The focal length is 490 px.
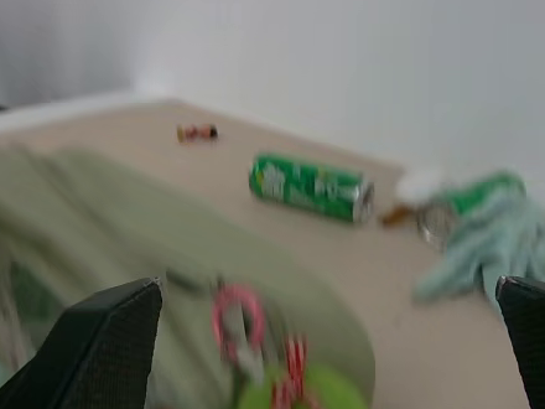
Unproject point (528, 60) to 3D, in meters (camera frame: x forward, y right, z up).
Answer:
(0.593, 0.308, 0.173)

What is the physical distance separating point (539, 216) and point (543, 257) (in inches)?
2.54

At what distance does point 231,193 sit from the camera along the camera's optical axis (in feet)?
2.060

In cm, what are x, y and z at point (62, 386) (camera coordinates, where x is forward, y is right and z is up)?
(6.2, -2.7, -2.3)

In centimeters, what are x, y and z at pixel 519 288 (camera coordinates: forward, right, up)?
(9.3, 4.8, -1.6)

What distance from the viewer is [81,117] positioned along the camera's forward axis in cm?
89.5

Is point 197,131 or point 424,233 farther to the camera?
point 197,131

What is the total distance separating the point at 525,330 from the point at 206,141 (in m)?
0.740

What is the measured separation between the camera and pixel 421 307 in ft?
1.415

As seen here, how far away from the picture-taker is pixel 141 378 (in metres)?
0.089

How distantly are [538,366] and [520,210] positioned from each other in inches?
18.62

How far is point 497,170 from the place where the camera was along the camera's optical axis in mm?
648

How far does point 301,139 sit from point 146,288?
2.452ft

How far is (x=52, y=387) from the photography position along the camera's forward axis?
0.202 feet

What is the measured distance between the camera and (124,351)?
3.18 inches

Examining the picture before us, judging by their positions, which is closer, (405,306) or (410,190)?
(405,306)

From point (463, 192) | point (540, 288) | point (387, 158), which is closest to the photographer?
point (540, 288)

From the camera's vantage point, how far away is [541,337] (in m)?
0.084

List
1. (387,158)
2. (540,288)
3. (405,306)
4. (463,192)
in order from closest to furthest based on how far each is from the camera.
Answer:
(540,288), (405,306), (463,192), (387,158)

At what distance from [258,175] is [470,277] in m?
0.266

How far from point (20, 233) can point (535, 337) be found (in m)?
0.187

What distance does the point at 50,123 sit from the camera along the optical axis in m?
0.863
